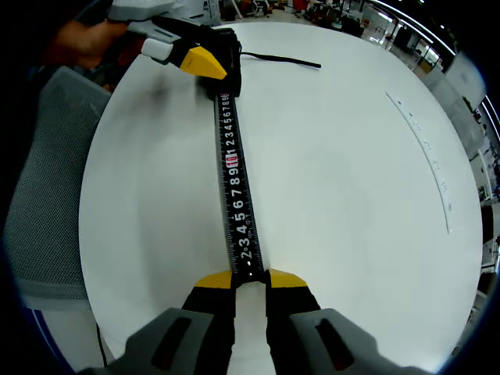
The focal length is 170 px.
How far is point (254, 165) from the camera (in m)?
0.154
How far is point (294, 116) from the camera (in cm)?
17.3
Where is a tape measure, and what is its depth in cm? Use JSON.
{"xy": [242, 237], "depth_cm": 11.7}
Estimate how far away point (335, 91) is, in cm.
19.1
